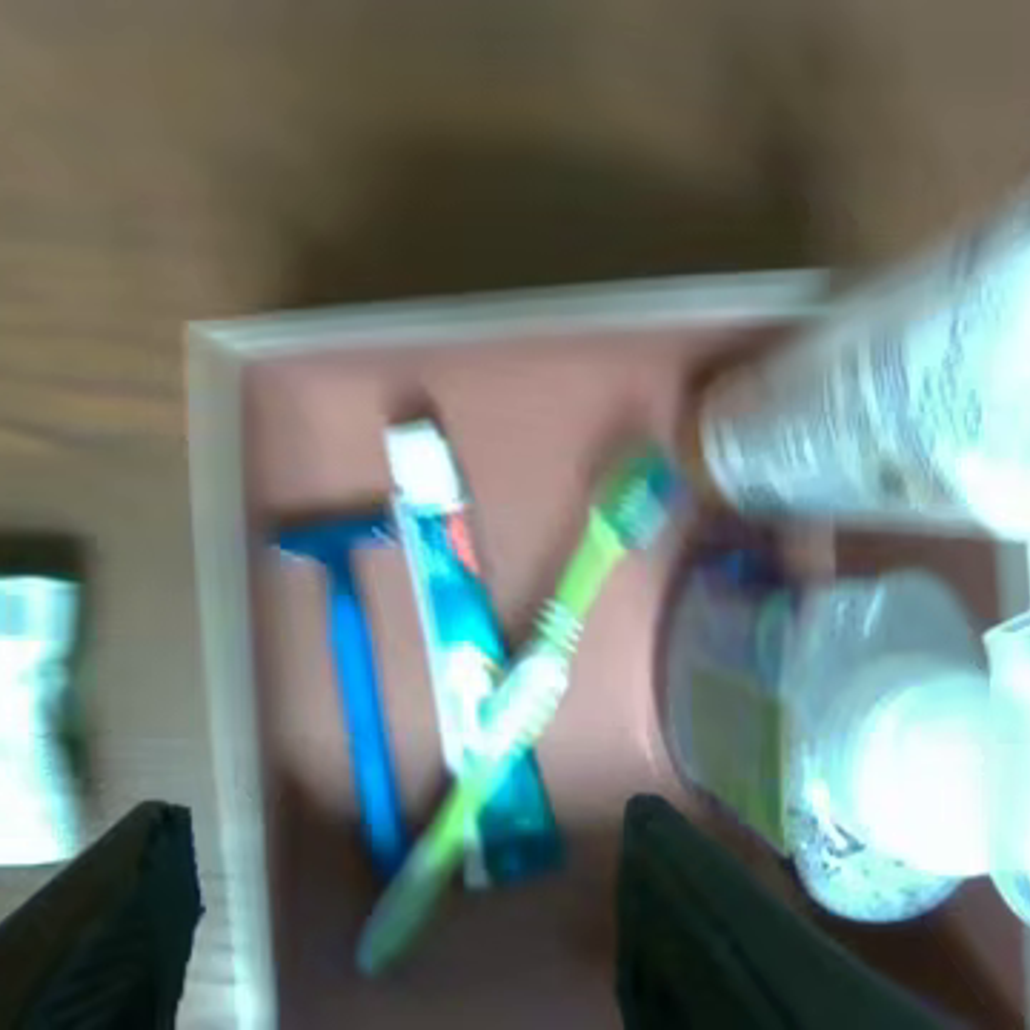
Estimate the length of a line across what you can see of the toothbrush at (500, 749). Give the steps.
True size ≈ 19.2 cm
Edge pixels: (381, 970), (660, 454)
Size in pixels = √((660 - 381)² + (970 - 454)²) = 587 px
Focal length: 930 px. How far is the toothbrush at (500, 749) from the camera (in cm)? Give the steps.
Depth = focal length × true size / size in pixels = 930 × 19.2 / 587 = 30.4 cm
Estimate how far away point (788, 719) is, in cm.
20.5
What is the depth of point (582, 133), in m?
0.30
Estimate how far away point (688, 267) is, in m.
0.31
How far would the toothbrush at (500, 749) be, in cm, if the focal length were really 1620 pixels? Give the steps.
Depth = focal length × true size / size in pixels = 1620 × 19.2 / 587 = 53.0 cm
